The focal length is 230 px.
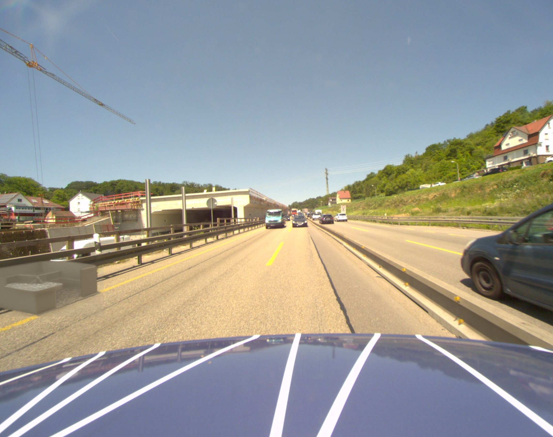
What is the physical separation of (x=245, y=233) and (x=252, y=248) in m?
9.97

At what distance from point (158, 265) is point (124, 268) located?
111 cm

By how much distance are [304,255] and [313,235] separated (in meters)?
8.18

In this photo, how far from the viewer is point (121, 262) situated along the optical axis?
7.58 m

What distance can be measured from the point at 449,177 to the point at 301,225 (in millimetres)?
71461

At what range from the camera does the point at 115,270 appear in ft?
28.5

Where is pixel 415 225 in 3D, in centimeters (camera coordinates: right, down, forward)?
(1347, 72, 2140)

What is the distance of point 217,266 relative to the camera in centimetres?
841

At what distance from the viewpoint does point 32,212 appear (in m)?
84.6

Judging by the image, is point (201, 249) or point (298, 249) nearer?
point (298, 249)

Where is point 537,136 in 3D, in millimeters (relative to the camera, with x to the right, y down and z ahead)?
(58655, -18444, 47021)

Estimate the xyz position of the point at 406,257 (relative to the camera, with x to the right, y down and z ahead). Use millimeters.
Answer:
(4620, 1398, 7874)

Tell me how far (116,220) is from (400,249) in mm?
47830

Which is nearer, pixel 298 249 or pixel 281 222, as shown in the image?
pixel 298 249

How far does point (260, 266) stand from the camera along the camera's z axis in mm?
7787

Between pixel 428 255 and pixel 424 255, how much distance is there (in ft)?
0.41

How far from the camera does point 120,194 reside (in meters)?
44.9

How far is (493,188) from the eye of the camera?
33.8 metres

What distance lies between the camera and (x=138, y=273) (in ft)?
26.1

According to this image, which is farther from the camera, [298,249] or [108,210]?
[108,210]

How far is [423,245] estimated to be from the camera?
34.3 feet

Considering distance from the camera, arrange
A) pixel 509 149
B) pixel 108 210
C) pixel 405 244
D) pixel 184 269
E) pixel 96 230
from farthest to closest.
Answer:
pixel 509 149
pixel 108 210
pixel 96 230
pixel 405 244
pixel 184 269

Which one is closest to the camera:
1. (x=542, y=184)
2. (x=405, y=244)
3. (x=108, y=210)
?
(x=405, y=244)
